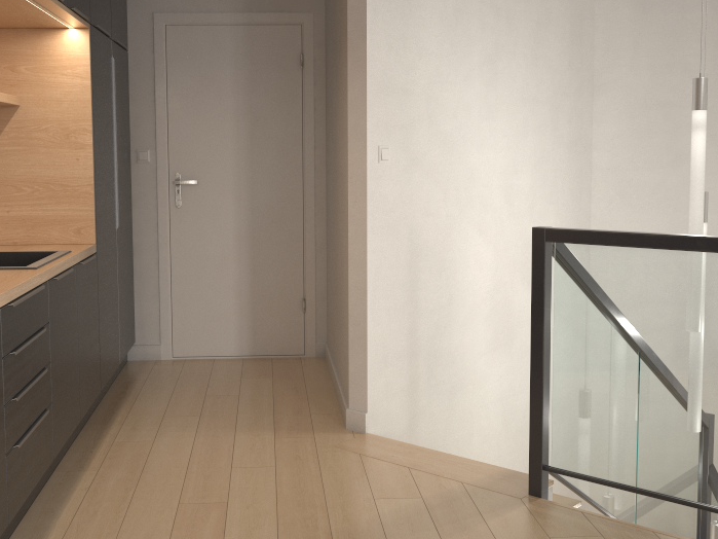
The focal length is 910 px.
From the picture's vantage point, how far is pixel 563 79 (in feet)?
17.8

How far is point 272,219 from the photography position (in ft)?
18.5

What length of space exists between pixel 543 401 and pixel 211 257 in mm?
2784

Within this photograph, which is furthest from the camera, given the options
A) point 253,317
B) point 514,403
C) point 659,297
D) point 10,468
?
point 253,317

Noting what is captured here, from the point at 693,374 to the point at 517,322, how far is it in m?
2.15

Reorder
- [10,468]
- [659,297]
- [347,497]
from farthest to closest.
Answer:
[347,497] > [659,297] > [10,468]

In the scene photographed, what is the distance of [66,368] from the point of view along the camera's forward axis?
3680 mm

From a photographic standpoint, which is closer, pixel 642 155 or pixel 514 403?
pixel 514 403

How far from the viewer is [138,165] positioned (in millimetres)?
5507

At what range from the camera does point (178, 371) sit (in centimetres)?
535

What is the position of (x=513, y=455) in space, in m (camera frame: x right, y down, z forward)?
(0.87, 1.05, 5.28)

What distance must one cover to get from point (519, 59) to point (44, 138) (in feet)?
8.36

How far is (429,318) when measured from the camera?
14.9ft

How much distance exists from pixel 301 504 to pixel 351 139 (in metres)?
1.63

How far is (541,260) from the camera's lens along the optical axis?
3343 mm

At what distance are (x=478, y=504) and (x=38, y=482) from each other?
1.65 meters

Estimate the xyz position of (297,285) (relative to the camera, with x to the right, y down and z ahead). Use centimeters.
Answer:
(-39, 10, 570)

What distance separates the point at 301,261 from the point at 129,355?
1.22m

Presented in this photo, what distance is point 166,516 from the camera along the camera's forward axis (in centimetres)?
323

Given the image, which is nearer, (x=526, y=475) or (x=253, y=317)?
(x=526, y=475)

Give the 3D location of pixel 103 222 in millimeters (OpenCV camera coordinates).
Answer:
(-1293, -236, 4536)

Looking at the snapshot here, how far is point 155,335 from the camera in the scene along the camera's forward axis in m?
5.65
